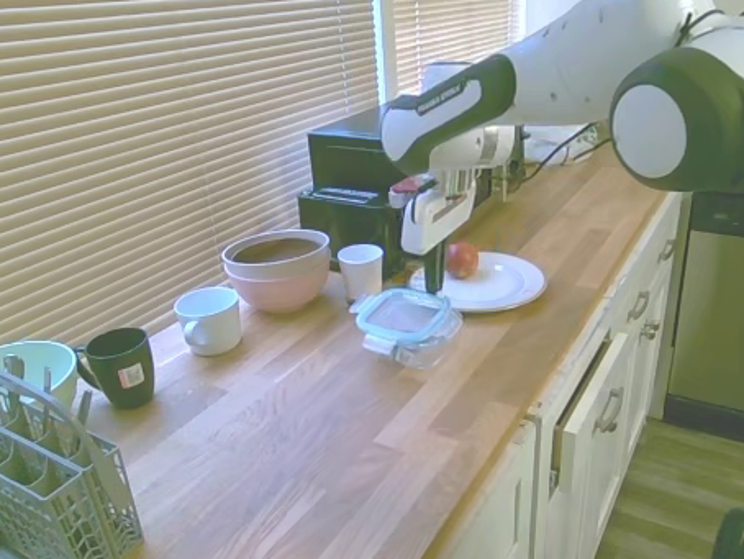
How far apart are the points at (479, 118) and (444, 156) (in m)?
0.126
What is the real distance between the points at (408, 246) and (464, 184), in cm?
12.4
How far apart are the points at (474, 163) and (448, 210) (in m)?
0.152
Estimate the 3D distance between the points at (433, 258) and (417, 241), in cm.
10.0
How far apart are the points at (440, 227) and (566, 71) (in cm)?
38.2
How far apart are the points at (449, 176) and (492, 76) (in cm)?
27.8
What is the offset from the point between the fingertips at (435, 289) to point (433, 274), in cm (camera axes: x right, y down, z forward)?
-0.4, -2.3, -2.5
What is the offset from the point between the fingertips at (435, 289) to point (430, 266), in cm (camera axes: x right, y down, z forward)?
-1.0, -3.6, -3.0
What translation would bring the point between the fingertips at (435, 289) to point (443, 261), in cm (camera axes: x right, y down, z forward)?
1.1, -4.4, -2.6
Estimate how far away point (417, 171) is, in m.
0.810
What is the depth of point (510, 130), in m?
0.825
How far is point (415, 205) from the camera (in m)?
0.898
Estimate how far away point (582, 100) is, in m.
0.613
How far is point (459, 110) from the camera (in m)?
0.700
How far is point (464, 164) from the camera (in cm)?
83.2
